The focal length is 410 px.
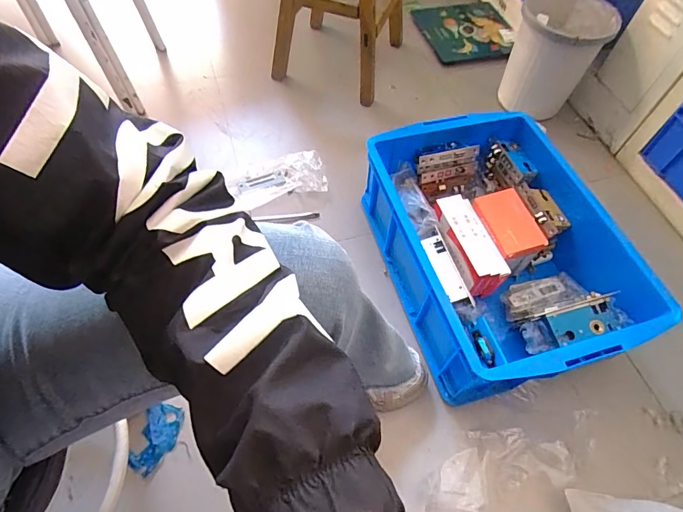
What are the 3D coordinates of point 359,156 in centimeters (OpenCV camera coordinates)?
(4.5, -24.4, 100.5)

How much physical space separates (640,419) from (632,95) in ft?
2.339

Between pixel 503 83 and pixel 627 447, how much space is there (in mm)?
925

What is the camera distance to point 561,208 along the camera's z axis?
0.800 m

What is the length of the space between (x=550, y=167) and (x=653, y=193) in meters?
0.345

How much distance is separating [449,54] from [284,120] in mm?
538

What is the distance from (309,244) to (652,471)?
704 millimetres

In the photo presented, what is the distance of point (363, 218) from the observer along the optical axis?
35.66 inches

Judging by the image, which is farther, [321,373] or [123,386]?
[123,386]

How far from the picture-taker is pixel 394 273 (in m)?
0.815

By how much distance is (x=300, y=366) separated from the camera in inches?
7.19

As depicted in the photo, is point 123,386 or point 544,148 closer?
point 123,386

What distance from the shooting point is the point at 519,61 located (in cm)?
106.0

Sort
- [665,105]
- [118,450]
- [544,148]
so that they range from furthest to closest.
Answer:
1. [665,105]
2. [544,148]
3. [118,450]

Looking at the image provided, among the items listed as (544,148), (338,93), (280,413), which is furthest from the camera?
(338,93)

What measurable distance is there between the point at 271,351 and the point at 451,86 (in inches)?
44.53

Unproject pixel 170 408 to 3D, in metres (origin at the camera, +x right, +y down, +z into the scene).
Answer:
(-0.275, 0.246, 0.652)

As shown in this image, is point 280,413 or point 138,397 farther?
point 138,397

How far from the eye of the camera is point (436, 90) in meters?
1.138

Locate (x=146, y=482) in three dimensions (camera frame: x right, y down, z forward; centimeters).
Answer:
(-29.5, 34.3, 60.8)

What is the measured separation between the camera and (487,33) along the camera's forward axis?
1235mm

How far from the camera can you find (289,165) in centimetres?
93.2

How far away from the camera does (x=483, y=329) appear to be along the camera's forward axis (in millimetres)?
698
